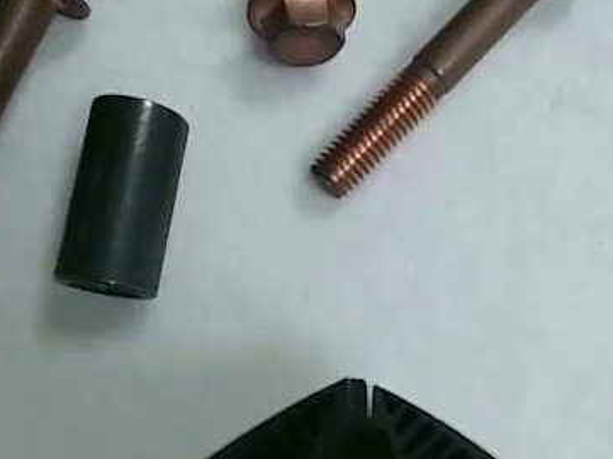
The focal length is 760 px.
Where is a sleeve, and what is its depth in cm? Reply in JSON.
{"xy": [121, 196], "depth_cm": 13.2}
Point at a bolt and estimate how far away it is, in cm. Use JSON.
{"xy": [466, 43], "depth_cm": 14.2}
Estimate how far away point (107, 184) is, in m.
0.13
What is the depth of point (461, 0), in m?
0.15
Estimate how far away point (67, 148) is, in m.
0.15
